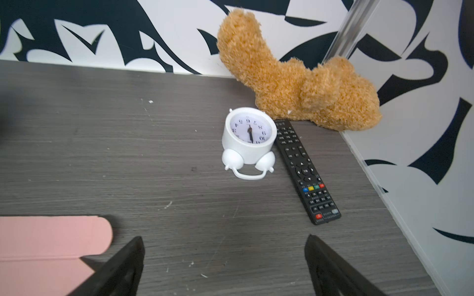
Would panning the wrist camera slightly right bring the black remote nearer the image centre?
Yes
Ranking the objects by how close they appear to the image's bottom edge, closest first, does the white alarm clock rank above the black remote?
No
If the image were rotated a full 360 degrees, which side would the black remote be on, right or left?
Right
